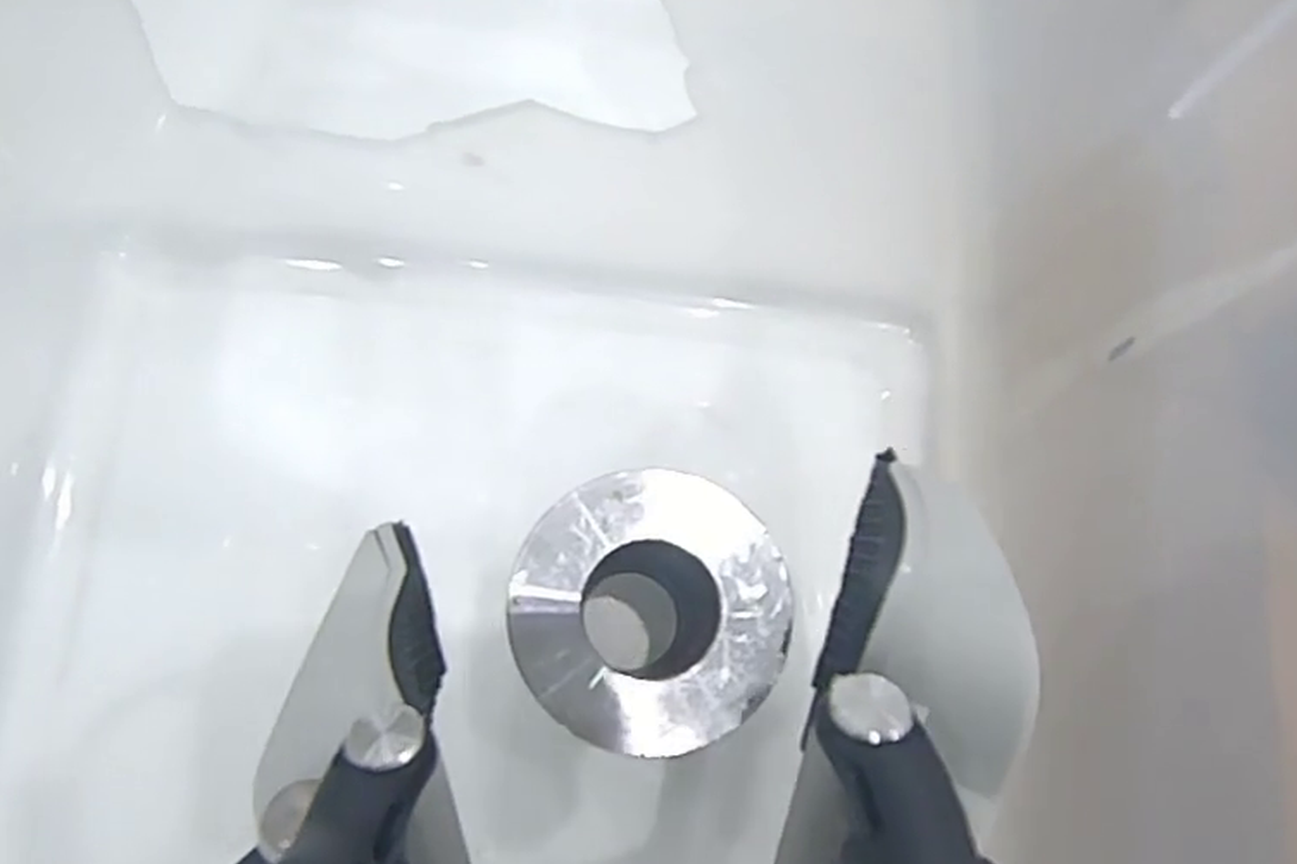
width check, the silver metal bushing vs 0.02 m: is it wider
Yes.
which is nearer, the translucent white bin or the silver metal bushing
silver metal bushing
